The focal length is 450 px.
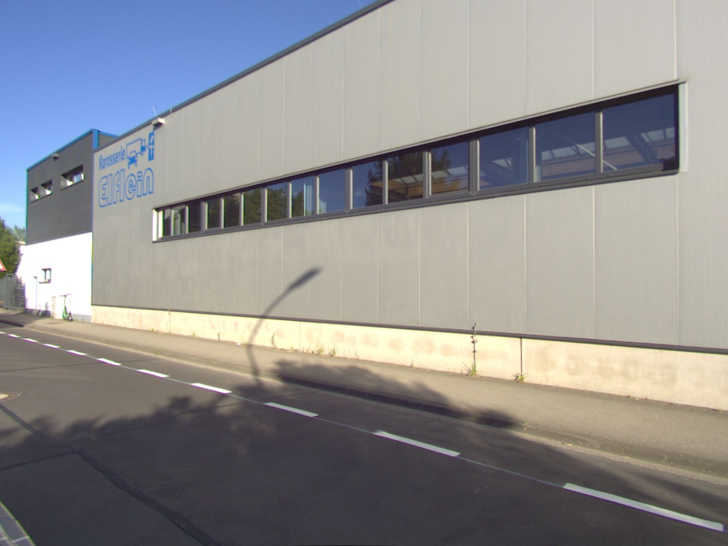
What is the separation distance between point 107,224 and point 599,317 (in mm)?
18180

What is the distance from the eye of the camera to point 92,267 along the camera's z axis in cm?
1898

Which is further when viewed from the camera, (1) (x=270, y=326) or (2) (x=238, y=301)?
(2) (x=238, y=301)

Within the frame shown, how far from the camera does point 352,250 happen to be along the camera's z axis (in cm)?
970

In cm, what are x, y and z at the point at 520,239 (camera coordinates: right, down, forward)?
(252, -53, 745)

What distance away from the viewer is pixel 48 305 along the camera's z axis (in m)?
22.7

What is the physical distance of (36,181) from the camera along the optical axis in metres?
24.5

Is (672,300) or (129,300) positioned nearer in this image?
(672,300)

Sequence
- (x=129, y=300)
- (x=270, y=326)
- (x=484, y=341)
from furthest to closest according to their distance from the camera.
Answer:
1. (x=129, y=300)
2. (x=270, y=326)
3. (x=484, y=341)

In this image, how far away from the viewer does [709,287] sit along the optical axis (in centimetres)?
594

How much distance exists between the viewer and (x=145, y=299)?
15.8m

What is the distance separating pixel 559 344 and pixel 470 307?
1.54 m

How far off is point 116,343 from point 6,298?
21697 mm

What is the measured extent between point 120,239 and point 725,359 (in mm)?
18173

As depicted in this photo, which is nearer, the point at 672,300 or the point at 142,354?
the point at 672,300

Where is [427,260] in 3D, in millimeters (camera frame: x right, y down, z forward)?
(1183, -222, 8534)

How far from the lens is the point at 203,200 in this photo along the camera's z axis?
44.7ft

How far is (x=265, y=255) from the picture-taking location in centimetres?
1157

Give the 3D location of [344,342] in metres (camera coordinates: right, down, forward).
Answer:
(-0.44, 1.46, 9.79)

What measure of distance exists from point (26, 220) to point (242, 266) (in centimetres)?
2152

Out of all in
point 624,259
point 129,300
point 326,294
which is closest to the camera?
point 624,259

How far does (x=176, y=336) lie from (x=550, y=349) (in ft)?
37.6

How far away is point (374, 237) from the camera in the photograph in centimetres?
933
